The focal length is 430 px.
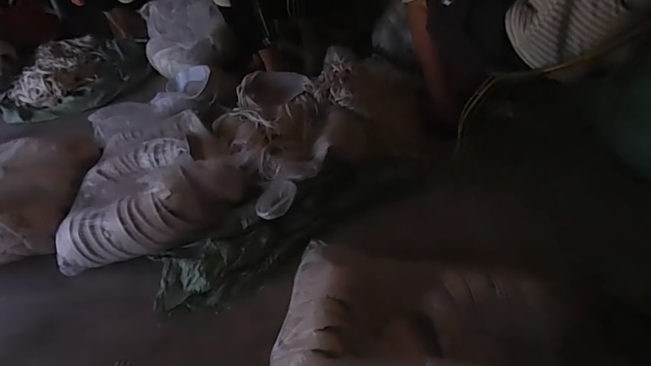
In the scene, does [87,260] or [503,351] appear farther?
[87,260]

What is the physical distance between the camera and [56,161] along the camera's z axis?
48.59 inches

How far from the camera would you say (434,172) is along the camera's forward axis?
1297 mm

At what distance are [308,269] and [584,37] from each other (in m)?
0.826

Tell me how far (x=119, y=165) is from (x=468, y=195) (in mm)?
1008

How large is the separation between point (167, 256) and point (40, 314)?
1.035 ft

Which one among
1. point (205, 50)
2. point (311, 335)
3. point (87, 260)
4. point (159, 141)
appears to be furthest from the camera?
point (205, 50)

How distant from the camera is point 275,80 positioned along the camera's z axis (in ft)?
4.782

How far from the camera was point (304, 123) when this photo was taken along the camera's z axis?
130.6 centimetres

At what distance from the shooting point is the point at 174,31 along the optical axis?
1946 mm

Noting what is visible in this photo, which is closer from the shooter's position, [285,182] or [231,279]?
[231,279]

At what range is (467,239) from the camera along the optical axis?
50.26 inches

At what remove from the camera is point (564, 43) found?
103.2 cm

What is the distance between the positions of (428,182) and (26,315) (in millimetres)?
1113

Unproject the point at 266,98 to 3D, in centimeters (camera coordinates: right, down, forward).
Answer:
(-20.1, -28.9, 147.5)

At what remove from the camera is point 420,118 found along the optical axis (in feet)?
4.889

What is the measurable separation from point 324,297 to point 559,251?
68.1 centimetres

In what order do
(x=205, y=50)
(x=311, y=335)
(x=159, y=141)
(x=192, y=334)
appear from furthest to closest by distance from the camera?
1. (x=205, y=50)
2. (x=159, y=141)
3. (x=192, y=334)
4. (x=311, y=335)

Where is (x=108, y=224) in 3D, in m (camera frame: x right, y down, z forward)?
(-0.531, 0.101, 1.058)

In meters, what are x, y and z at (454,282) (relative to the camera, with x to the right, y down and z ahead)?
(0.239, 0.183, 0.799)

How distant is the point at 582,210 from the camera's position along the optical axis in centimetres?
103.6

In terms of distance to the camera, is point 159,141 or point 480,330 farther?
point 159,141

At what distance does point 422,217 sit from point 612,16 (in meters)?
0.687
